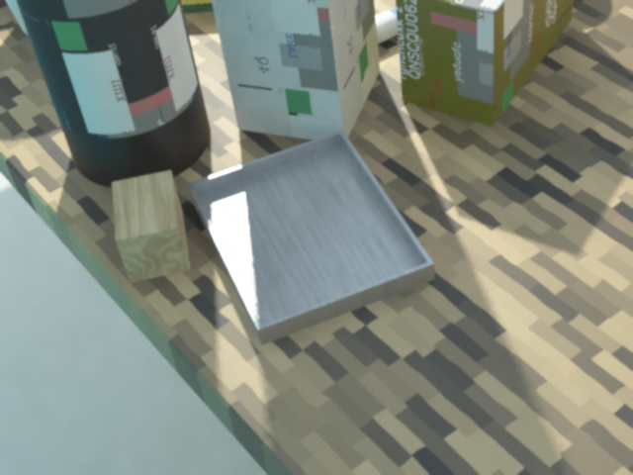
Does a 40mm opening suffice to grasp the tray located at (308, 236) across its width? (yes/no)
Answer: No.
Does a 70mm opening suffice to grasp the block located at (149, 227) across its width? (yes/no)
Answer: Yes.
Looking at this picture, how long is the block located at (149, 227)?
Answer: Approx. 57mm.
